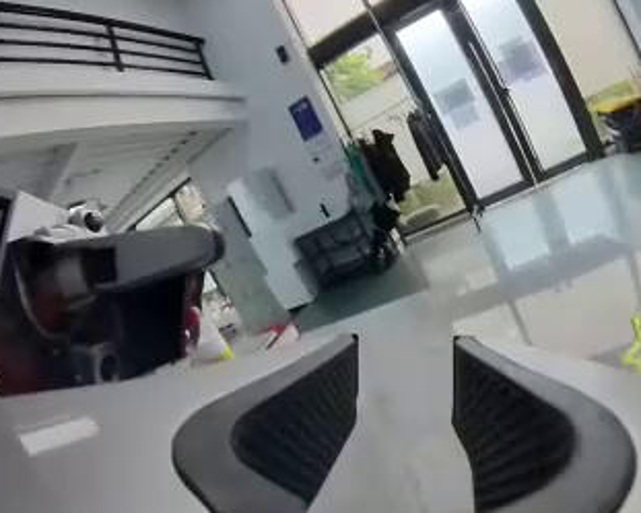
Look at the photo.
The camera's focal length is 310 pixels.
the point at (281, 151) distance from lens = 3.62 meters.
viewer distance to the point at (167, 5) = 3.19 meters.
the point at (297, 143) vs the point at (495, 99) depth delta = 0.89 meters.
the point at (132, 153) → the point at (281, 151) length = 1.85 meters.
the point at (332, 314) depth (from camera) = 3.00 meters.
distance between the point at (297, 143) and the point at (332, 314) = 1.93 meters.
the point at (132, 153) z distance from camera = 3.61 meters.
range to the point at (538, 139) = 2.57 meters.
